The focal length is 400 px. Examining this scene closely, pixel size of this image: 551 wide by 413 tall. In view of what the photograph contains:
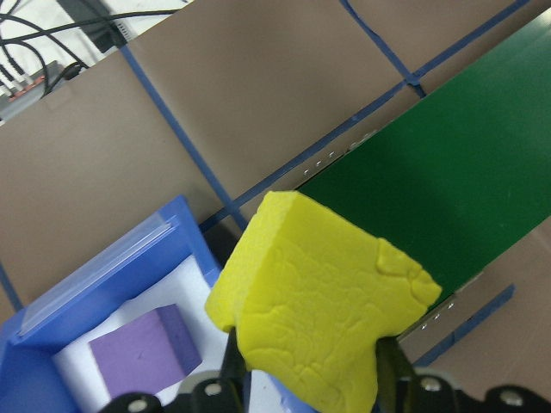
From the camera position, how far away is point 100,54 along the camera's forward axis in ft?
1.649

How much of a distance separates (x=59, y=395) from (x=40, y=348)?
4.5 centimetres

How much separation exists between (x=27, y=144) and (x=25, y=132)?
1.6 centimetres

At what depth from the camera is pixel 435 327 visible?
0.391 m

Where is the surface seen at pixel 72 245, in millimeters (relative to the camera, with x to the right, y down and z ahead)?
(-221, 41, 427)

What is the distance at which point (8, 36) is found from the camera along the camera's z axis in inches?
19.73

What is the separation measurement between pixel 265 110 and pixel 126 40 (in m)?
0.215

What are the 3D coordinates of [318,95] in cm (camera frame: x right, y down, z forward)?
(4.4, -12.6, 44.7)

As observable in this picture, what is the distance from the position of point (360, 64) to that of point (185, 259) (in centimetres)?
28.8

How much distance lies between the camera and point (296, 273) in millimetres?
128

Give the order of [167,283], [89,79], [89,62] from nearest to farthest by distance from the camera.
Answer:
[167,283]
[89,79]
[89,62]

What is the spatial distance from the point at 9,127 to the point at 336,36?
392 millimetres

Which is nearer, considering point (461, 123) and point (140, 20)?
point (461, 123)

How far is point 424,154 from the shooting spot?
35.3 centimetres

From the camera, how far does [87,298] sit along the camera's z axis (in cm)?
34.8

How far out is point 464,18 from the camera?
456mm

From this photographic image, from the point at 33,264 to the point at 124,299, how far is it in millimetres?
128

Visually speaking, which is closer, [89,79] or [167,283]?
[167,283]

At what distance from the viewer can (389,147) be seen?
35.6 centimetres

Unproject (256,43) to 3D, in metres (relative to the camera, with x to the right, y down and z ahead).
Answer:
(-0.027, -0.191, 0.464)

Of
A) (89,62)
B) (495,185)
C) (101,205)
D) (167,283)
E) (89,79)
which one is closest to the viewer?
(495,185)

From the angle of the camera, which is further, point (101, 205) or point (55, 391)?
point (101, 205)

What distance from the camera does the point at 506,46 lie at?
1.217 ft
